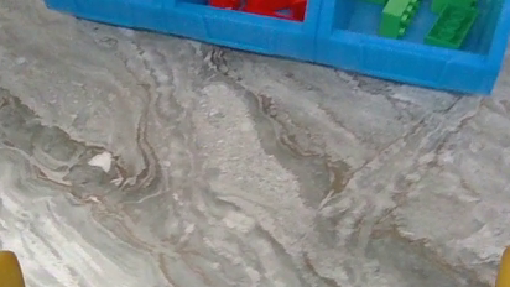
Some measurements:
<question>Could you tell me how far to the left or right the green studded plastic brick @ (451, 27) is from the fingers?
1) right 19.1 cm
2) left 19.1 cm</question>
<answer>1) right 19.1 cm</answer>
<question>depth from camera for the green studded plastic brick @ (451, 27)
1) 159.0 cm
2) 47.2 cm
3) 86.7 cm</question>
<answer>2) 47.2 cm</answer>
